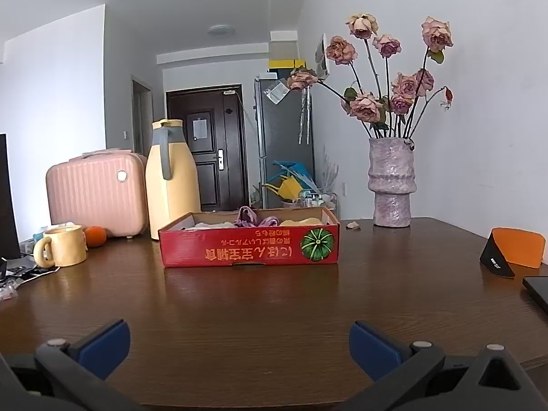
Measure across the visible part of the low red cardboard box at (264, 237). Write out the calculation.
Physical span: about 32.6 cm
Edge pixels: (160, 242), (338, 234)
Span in the image = sqrt((338 - 160)^2 + (242 - 234)^2) = 178 px
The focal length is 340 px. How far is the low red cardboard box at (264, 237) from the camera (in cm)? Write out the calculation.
Depth = focal length * physical span / span in the image = 340 * 32.6 / 178 = 62.3 cm
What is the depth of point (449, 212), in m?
0.873
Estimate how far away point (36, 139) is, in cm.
291.6
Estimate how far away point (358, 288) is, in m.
0.472
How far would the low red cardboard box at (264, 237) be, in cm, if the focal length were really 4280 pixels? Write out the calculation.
Depth = focal length * physical span / span in the image = 4280 * 32.6 / 178 = 783.9 cm
